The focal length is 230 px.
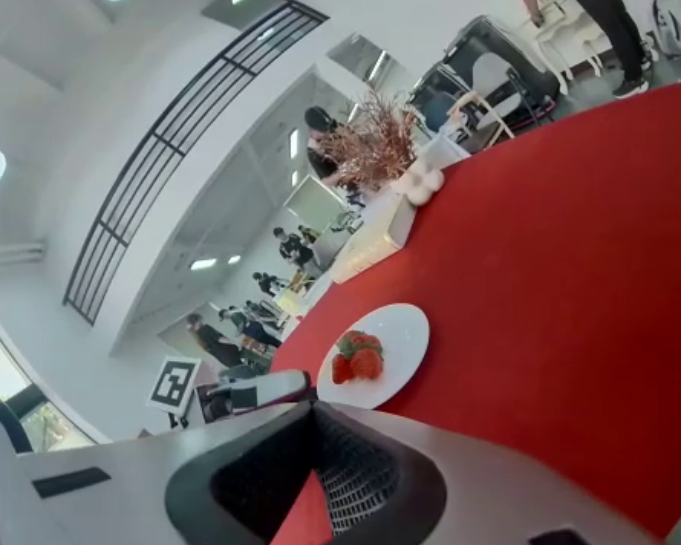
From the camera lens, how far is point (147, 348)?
3127mm

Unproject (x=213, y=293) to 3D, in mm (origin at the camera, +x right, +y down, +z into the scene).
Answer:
(-2743, 420, 4538)

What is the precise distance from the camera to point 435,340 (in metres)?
0.20

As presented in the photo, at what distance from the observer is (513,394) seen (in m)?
0.12

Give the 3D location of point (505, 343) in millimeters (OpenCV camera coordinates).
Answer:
(120, 48, 145)

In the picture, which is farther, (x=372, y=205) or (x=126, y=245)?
(x=126, y=245)

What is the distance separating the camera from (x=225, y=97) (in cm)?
256.6

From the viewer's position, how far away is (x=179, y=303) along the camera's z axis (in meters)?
4.53

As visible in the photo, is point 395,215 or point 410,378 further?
point 395,215

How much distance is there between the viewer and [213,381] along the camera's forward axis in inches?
8.60

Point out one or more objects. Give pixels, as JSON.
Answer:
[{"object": "red table", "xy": [591, 259]}]

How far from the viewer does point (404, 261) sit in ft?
1.24

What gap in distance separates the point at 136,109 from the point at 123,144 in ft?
1.87

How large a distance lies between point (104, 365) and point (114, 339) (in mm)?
422

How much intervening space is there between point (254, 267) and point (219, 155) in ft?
8.42

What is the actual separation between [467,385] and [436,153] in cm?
158.7

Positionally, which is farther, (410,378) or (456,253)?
(456,253)

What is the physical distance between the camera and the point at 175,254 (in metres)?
3.22
